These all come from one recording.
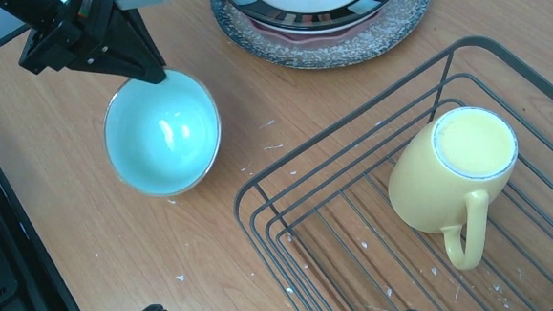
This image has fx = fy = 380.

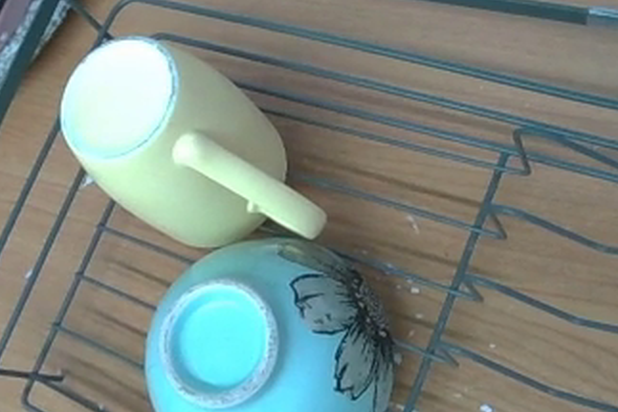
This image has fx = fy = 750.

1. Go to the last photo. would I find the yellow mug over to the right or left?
Left.
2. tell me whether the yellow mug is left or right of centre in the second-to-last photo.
Right.
